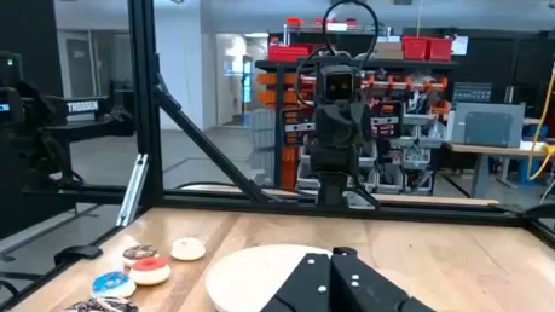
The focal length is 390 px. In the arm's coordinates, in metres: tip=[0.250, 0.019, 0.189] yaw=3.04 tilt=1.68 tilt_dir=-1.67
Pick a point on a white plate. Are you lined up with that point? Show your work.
White plate: at (246, 278)
Where the gripper would land if lowered straight down: below the image
Gap right in the image ~ -0.064 m
Gap up in the image ~ 0.359 m
Image right, in the arm's axes = (cos(yaw), sin(yaw)) = (cos(3.04), sin(3.04)) = (-0.995, 0.101)
Image up, in the arm's axes = (-sin(yaw), cos(yaw)) = (-0.101, -0.995)
Move = gap right * image right + gap up * image up = -0.064 * (-0.995, 0.101) + 0.359 * (-0.101, -0.995) = (0.027, -0.364) m
Target = tip + move = (0.250, 0.019) + (0.027, -0.364) = (0.277, -0.345) m
Distance to move = sqrt(0.027**2 + (-0.364)**2) = 0.365 m
Lined up (within 0.02 m)? 0.365 >= 0.02, so no
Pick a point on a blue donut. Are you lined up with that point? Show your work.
Blue donut: at (109, 282)
Where the gripper would land if lowered straight down: below the image
Gap right in the image ~ -0.220 m
Gap up in the image ~ 0.317 m
Image right, in the arm's axes = (cos(yaw), sin(yaw)) = (cos(3.04), sin(3.04)) = (-0.995, 0.101)
Image up, in the arm's axes = (-sin(yaw), cos(yaw)) = (-0.101, -0.995)
Move = gap right * image right + gap up * image up = -0.220 * (-0.995, 0.101) + 0.317 * (-0.101, -0.995) = (0.187, -0.338) m
Target = tip + move = (0.250, 0.019) + (0.187, -0.338) = (0.437, -0.319) m
Distance to move = sqrt(0.187**2 + (-0.338)**2) = 0.386 m
Lined up (within 0.02 m)? 0.386 >= 0.02, so no
